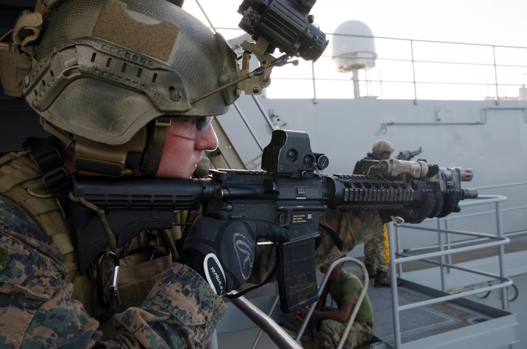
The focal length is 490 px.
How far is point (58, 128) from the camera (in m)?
0.743
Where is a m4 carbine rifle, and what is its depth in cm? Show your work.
Location: (260, 199)
Edges: (76, 224), (471, 190)
Size in the image = √((471 - 76)² + (224 - 190)²) = 396 px
Actual size ≈ 73.1 cm
Distance = focal length × actual size / size in the image = 490 × 73.1 / 396 = 90.5 cm
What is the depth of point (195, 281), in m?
0.720
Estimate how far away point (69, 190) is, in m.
0.731
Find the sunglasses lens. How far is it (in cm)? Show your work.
Location: (191, 126)
Edges: (172, 128), (210, 124)
Size in the image = √((210 - 172)² + (128 - 124)²) = 38 px
Actual size ≈ 6.2 cm
Distance = focal length × actual size / size in the image = 490 × 6.2 / 38 = 79.9 cm
